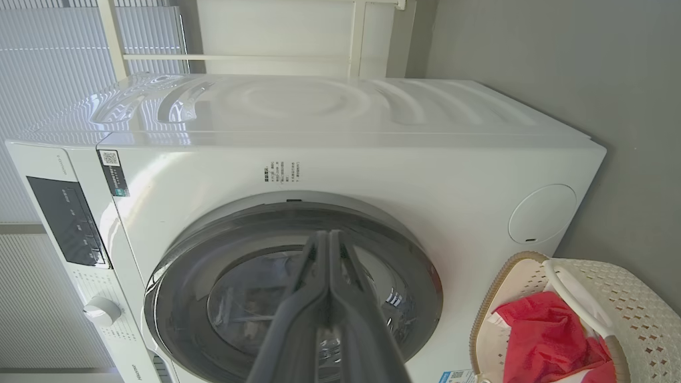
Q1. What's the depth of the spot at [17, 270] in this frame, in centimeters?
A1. 132.9

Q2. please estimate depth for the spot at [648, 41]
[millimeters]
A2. 399

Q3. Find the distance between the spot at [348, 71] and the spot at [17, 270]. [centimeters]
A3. 166.3

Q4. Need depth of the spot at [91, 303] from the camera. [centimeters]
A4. 48.5

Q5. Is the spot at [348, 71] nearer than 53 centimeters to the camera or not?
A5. No.

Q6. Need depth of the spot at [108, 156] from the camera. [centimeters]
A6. 36.0

